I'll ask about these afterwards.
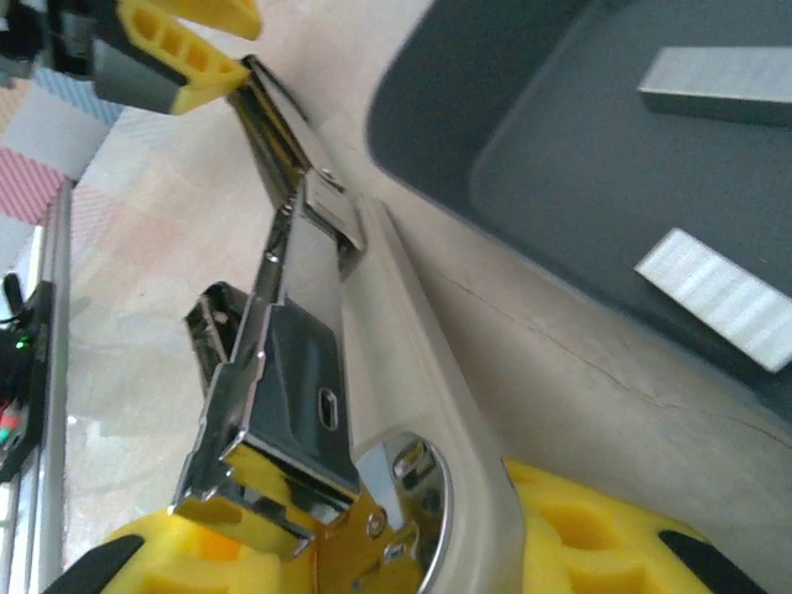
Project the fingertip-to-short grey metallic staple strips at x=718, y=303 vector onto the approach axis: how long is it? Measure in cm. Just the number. 1.4
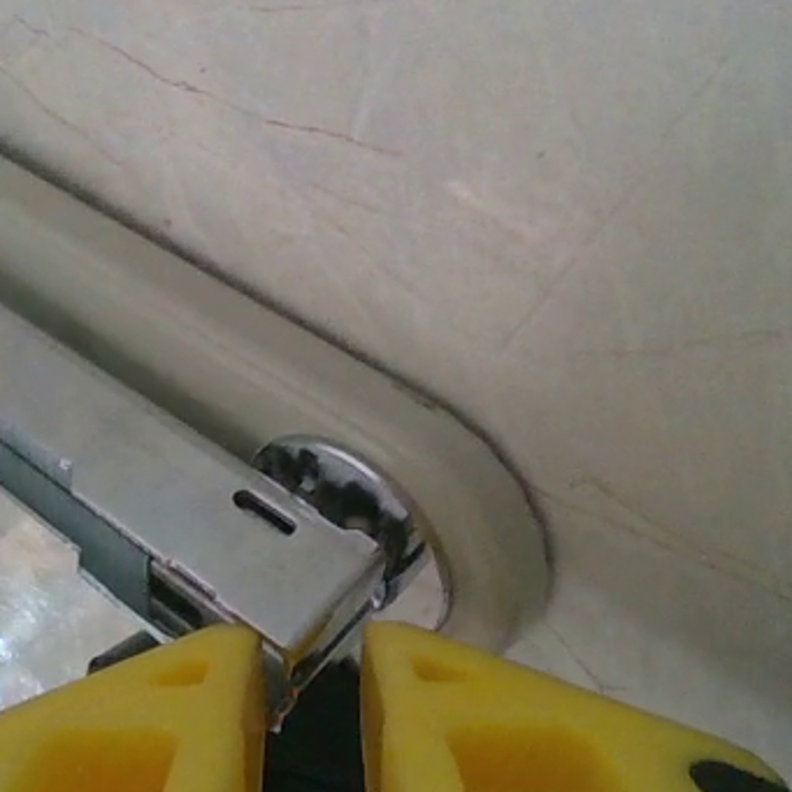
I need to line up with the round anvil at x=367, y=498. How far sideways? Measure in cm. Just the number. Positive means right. 0.6
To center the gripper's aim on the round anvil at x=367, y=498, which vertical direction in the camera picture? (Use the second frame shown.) up
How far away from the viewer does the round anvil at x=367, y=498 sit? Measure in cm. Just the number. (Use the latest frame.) 9.5
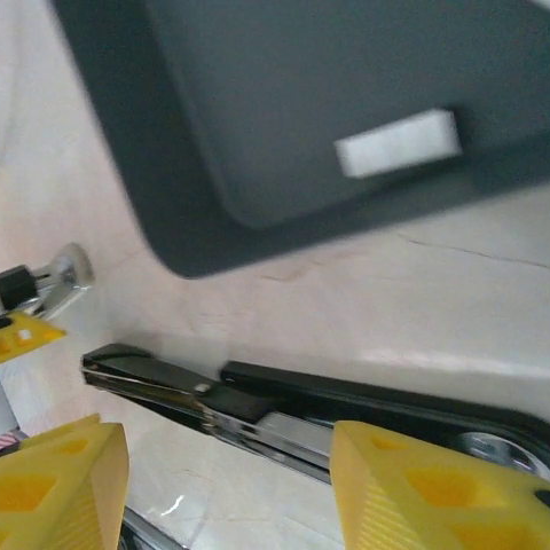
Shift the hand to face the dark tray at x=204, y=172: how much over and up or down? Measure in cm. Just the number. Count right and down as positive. -0.9, -2.7
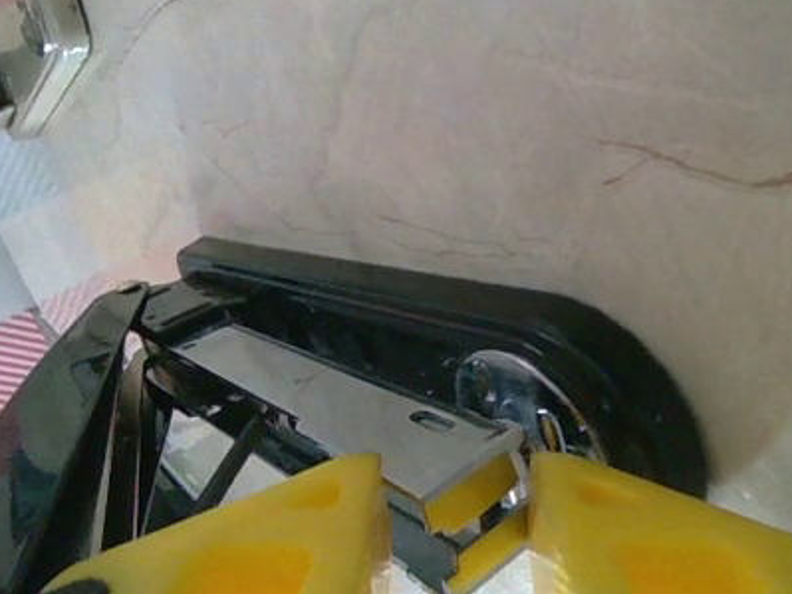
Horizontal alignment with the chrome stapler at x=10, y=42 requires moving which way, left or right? left
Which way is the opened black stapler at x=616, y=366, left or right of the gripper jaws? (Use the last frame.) right
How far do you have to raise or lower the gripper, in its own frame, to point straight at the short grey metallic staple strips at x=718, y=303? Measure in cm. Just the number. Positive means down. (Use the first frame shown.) -3.1
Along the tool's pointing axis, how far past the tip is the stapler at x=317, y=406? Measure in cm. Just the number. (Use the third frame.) 7.6
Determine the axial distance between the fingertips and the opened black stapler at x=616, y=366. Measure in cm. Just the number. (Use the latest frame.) 0.6
